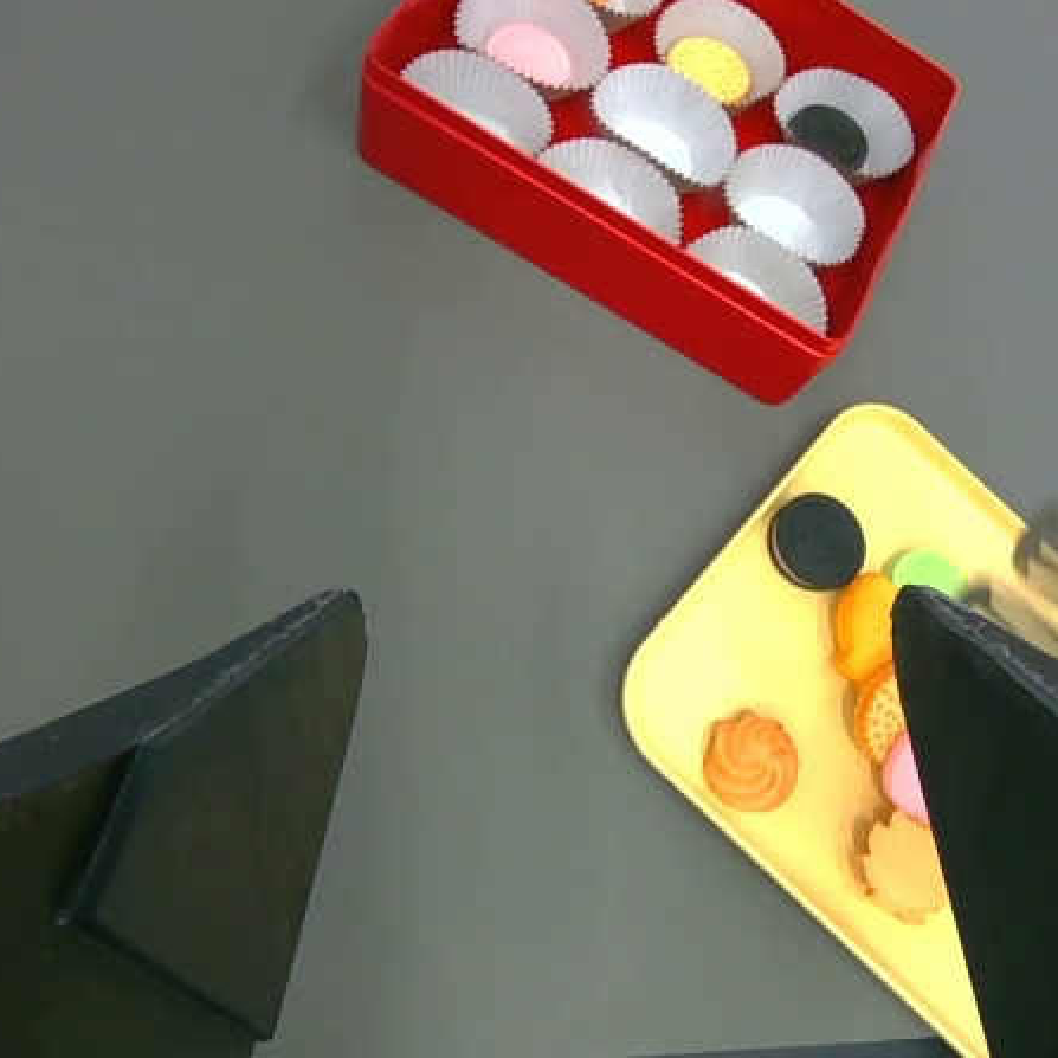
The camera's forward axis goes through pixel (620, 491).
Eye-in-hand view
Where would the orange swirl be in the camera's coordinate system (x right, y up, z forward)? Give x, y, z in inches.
(2.2, -4.3, 15.1)

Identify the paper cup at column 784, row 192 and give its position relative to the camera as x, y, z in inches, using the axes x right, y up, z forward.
(3.4, 6.2, 19.1)

